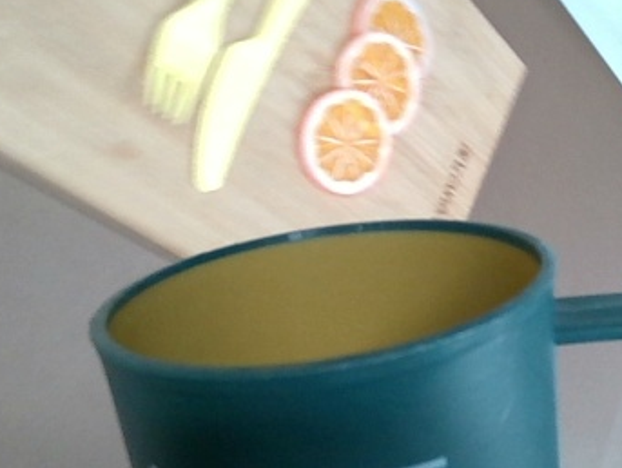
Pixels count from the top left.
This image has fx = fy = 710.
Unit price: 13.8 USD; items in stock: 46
Compute the depth of the spot at pixel [113, 51] in camera coordinates. (Unit: mm) Roughly is fine. -> 324
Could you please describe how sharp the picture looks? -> The picture looks rather soft and slightly blurry.
distance from camera to the spot at pixel [405, 64] in mm? Roughly is fine. -> 414
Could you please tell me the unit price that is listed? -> 13.8 USD
camera to the spot at pixel [399, 185] distance pls
(Unit: mm) Roughly is fine. -> 421
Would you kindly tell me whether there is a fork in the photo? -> Yes, there is a pale yellow fork in the photo.
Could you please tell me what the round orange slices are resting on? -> The orange slices are resting on a wooden board.
what depth is the cup near [354, 412] at
(Unit: mm) Roughly is fine. -> 93
